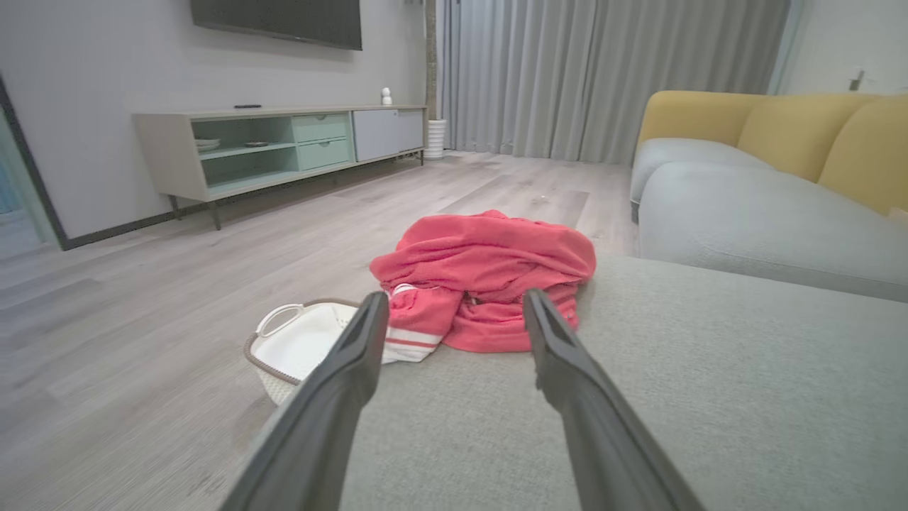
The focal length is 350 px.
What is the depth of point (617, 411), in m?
0.064
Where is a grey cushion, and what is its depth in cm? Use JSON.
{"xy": [755, 222], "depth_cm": 70.4}
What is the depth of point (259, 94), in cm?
203.7
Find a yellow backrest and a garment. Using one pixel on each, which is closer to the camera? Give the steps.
Yellow backrest: pixel (792, 126), depth ≈ 153.7 cm
Garment: pixel (464, 265), depth ≈ 32.9 cm
Compare the depths: 32.9 < 153.7
Answer: garment
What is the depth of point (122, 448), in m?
0.619
